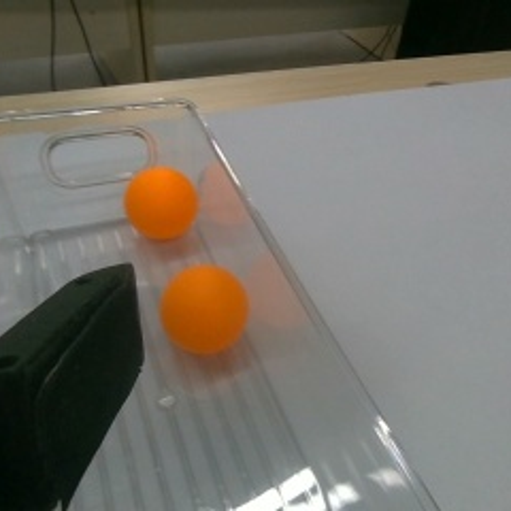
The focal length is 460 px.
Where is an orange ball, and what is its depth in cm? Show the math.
Position in the image: (205, 307)
Edge pixels: (174, 279), (235, 341)
Span in pixels = sqrt((235 - 174)**2 + (341 - 279)**2) = 87 px
Physical span ~ 3.8 cm
Depth = focal length * physical span / span in pixels = 460 * 3.8 / 87 = 20.1 cm
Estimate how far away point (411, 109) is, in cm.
42.7
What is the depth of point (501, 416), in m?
0.22
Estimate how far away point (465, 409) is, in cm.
22.2
